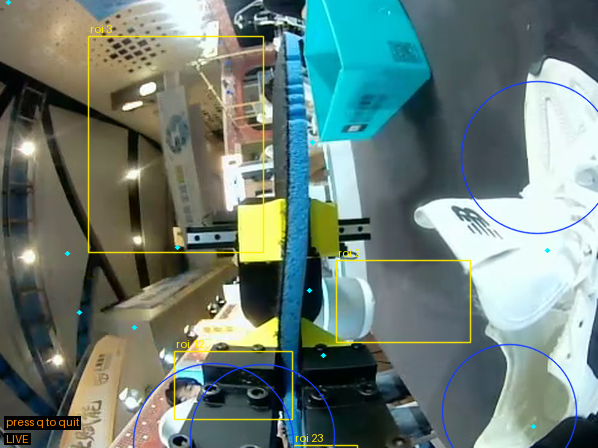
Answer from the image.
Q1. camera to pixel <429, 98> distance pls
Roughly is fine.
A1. About 0.3 m

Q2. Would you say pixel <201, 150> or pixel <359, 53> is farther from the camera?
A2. Pixel <201, 150>

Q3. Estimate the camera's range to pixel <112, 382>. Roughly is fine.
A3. About 3.7 m

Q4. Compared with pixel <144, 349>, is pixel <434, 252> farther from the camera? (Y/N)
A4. N

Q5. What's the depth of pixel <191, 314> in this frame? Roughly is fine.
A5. About 6.0 m

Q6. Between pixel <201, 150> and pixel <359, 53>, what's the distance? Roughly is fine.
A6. About 7.7 m

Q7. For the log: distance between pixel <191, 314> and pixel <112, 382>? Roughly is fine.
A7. About 2.8 m

